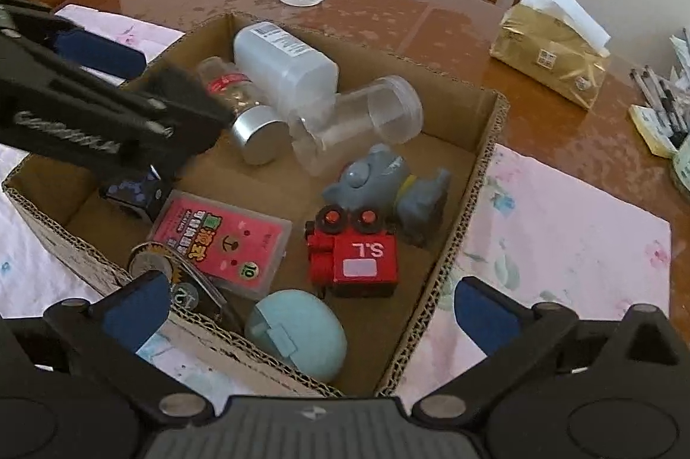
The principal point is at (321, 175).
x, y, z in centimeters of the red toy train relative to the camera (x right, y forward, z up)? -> (2.2, 24.3, -4.2)
